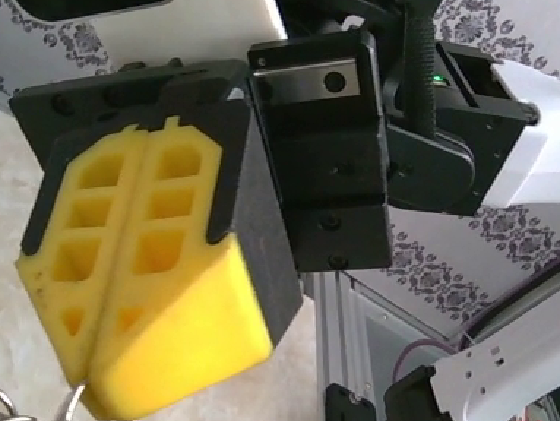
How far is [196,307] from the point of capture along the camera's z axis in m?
0.112

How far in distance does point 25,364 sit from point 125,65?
12.58 inches

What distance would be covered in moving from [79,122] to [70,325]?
71 mm

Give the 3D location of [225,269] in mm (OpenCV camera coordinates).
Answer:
(-10, 12, 114)

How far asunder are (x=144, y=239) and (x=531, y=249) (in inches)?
30.10

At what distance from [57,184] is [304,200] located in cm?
6.9

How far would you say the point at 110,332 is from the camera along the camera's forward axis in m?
0.109

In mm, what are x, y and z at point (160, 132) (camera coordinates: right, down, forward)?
(-28, -18, 138)

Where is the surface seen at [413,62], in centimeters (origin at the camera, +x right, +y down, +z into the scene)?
(5.1, -5.7, 22.3)

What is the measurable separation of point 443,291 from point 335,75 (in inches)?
28.65

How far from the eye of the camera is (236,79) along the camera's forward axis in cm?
14.5

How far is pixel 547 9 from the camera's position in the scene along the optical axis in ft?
1.957

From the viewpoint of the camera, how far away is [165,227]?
12.1 cm

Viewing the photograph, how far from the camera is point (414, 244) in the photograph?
2.560 ft

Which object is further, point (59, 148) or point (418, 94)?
point (418, 94)

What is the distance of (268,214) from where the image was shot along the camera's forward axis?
137mm

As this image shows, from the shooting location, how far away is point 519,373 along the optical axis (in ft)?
1.407

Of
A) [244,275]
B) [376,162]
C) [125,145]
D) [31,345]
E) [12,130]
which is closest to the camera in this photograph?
[244,275]

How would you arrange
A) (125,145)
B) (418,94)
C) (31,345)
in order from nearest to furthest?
(125,145)
(418,94)
(31,345)

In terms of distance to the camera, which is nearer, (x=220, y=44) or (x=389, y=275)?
(x=220, y=44)

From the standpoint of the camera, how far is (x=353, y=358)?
27.12 inches

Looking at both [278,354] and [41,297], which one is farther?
[278,354]

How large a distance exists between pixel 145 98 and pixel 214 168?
45mm
